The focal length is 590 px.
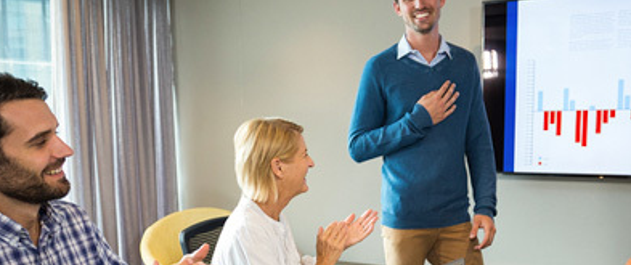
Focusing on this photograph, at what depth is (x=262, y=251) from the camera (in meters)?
1.70

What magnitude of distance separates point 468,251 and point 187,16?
3.07 m

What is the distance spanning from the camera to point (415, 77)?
2391 millimetres

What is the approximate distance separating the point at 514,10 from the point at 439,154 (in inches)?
47.4

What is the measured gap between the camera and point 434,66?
2407 mm

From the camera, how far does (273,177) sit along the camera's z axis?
1.90m

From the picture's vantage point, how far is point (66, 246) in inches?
64.3

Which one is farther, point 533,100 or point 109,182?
point 109,182

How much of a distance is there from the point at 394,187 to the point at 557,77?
123cm

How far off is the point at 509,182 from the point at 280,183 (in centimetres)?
180

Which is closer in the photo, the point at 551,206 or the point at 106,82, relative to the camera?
the point at 551,206

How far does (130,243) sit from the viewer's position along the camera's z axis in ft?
13.9

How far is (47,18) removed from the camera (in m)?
3.93

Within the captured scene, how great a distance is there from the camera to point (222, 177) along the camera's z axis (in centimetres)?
446

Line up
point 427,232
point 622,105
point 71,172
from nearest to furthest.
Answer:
1. point 427,232
2. point 622,105
3. point 71,172

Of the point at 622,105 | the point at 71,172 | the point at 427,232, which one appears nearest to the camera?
the point at 427,232

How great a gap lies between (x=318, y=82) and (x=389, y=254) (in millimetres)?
1806

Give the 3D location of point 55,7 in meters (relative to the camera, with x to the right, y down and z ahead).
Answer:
(-1.61, -0.77, 3.87)

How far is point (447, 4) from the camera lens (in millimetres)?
3406

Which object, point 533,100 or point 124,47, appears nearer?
point 533,100

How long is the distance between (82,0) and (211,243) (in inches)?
93.1

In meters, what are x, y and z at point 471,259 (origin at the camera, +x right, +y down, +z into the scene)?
(0.63, 0.51, 2.31)

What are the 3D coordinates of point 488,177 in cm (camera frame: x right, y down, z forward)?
(73, 19, 242)
